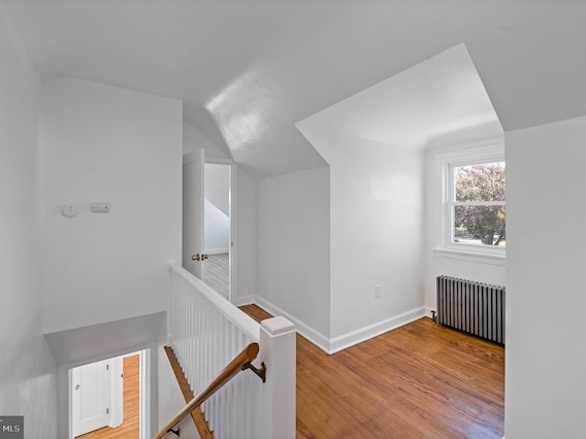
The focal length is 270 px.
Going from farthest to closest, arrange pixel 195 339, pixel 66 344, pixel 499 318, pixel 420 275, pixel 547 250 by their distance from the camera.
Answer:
pixel 420 275, pixel 499 318, pixel 66 344, pixel 195 339, pixel 547 250

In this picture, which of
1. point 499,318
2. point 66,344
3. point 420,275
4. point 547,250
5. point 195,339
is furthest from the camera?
point 420,275

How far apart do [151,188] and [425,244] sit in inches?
135

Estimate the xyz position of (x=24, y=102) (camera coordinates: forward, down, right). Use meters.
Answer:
(1.60, -0.74, -1.69)

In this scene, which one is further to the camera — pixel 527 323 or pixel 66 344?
pixel 66 344

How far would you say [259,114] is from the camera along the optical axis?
8.57ft

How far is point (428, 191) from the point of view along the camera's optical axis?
3.64m

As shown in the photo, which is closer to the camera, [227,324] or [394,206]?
[227,324]

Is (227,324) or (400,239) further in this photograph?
(400,239)

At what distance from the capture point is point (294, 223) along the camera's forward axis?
3.31 metres

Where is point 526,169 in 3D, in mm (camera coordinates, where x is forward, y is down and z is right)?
(1456, -264, 1228)

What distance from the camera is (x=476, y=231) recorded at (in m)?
3.35

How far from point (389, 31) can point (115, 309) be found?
2.98 meters

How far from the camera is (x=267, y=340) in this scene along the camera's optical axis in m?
1.04

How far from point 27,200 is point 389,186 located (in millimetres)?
3323

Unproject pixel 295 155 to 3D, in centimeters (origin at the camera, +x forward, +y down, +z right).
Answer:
(289, -70, 2)

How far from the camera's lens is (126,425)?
14.2 ft

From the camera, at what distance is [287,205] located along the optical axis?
344 cm

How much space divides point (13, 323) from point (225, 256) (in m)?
7.31

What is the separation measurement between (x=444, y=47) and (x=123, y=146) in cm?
257

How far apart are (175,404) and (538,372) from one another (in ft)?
8.60

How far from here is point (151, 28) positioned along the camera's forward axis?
1.61 meters

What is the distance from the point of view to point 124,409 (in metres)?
4.46
